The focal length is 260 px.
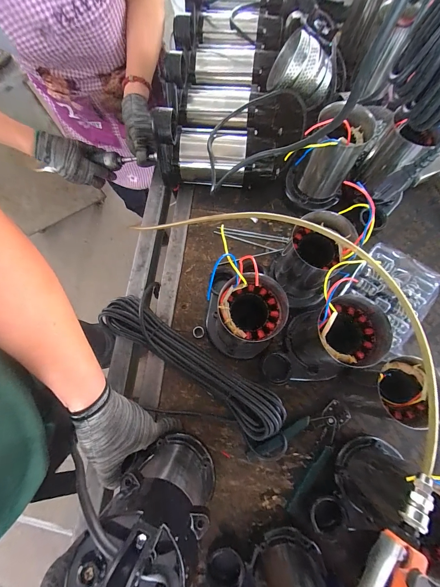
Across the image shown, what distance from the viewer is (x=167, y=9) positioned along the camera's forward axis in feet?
5.44

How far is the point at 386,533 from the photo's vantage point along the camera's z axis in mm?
257

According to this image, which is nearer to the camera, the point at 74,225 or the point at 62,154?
the point at 62,154

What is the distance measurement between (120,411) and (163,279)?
0.26 meters

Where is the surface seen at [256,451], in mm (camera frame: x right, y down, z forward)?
(59, 259, 429)

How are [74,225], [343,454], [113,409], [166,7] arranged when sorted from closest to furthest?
1. [113,409]
2. [343,454]
3. [74,225]
4. [166,7]

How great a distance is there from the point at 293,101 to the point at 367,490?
2.297 feet

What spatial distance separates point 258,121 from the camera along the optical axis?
55.6cm

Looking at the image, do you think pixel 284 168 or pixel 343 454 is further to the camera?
pixel 284 168

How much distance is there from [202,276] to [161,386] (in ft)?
0.73

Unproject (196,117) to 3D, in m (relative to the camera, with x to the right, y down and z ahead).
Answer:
(-0.051, -0.385, 0.573)

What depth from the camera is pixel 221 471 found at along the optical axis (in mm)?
433

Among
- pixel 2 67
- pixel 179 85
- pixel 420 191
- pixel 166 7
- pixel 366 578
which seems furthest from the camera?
pixel 166 7

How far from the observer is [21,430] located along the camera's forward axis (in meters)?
0.28

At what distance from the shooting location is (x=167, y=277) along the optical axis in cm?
53.2

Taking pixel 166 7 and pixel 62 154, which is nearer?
pixel 62 154

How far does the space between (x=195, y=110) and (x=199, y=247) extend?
0.969 ft

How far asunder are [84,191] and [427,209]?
1354mm

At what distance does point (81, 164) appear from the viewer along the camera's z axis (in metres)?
0.56

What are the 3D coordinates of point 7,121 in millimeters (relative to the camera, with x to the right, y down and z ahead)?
(-432, -349, 533)

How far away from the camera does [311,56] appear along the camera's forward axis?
1.630 ft

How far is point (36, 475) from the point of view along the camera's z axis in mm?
313

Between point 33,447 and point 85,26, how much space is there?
0.67 meters
